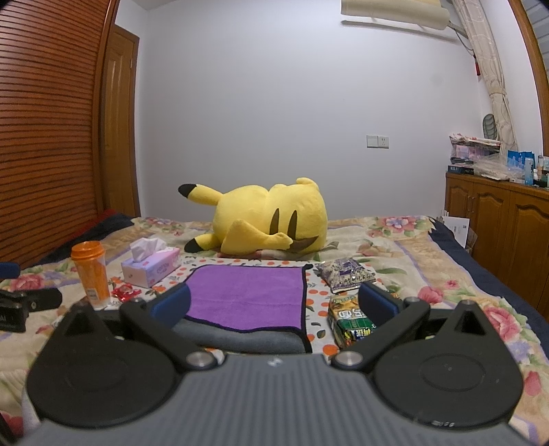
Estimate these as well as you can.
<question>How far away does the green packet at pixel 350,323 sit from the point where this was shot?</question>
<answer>Roughly 36 cm from the viewpoint.</answer>
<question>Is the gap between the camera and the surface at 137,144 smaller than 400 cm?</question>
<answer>Yes</answer>
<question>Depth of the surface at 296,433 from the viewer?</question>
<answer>The surface at 296,433 sits about 3 cm away.</answer>
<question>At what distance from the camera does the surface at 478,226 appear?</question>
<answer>Close to 121 cm.</answer>
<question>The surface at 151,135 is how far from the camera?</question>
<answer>Its depth is about 189 cm.</answer>
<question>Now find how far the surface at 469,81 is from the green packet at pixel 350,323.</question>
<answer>~227 cm</answer>
